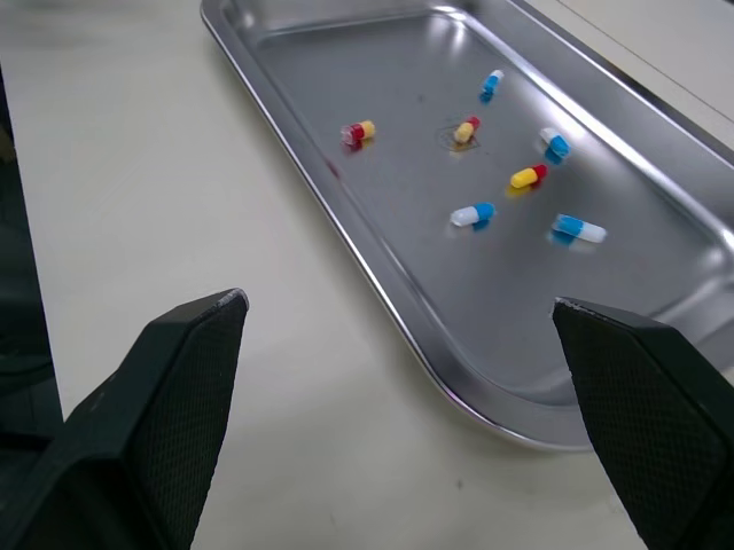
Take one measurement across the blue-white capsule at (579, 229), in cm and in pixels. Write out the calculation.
True span ≈ 2.4 cm
Endpoints: (555, 221), (604, 237)
Apparent span = √((604 - 555)² + (237 - 221)²) = 52 px
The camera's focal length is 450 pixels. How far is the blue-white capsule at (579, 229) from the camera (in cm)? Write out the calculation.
Distance from the camera = focal length · true span / apparent span = 450 · 2.4 / 52 = 20.8 cm
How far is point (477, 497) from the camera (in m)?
0.134
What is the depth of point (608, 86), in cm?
26.0
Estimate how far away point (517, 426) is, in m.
0.127
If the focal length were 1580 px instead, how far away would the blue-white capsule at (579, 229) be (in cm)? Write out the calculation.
Distance from the camera = focal length · true span / apparent span = 1580 · 2.4 / 52 = 72.9 cm
